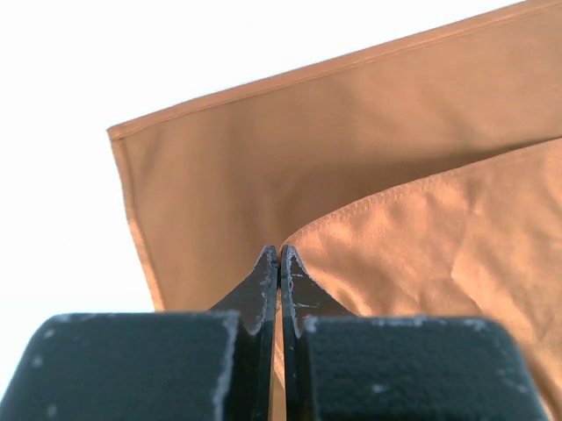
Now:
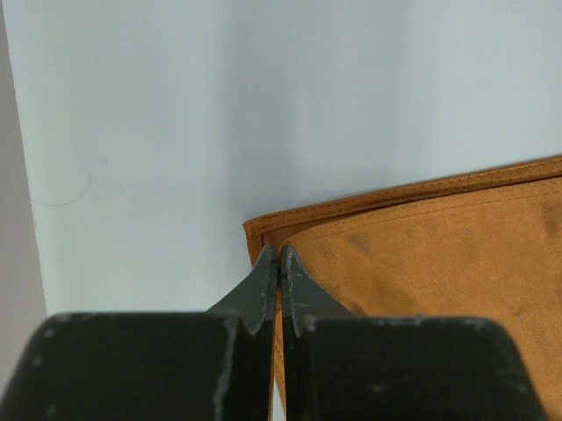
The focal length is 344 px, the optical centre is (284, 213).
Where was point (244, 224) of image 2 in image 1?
[108, 130]
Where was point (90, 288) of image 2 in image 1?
out of view
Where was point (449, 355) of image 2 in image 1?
on the gripper
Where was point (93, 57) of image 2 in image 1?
out of view
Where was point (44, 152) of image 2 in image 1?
out of view
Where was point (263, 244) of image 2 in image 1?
[123, 145]
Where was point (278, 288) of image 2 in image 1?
on the gripper
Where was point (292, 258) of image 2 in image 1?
on the gripper
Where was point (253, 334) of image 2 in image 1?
on the gripper
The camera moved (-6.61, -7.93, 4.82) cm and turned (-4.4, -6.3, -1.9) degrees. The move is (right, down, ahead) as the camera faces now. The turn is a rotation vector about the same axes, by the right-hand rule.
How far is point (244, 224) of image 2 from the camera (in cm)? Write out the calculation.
Match in image 1: (108, 130)
Lens distortion: small
Corrected for the turn = (108, 130) rotated by (4.4, 6.3, 1.9) degrees = (153, 101)
Disparity in y = 101 − 224 = -123 px
Pixels from centre = 101 − 213 = -112 px
Depth = (focal length × move down − pixels from centre × move ahead) ÷ disparity = (344 × (-7.93) − (-112) × 4.82) ÷ (-123) = (-2727.92 − (-539.84)) ÷ (-123) = -2188.08 ÷ (-123) = 17.8 cm
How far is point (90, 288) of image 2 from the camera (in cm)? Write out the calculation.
Match in image 1: out of view, so can't triangulate
Estimated depth ≈ 21.0 cm
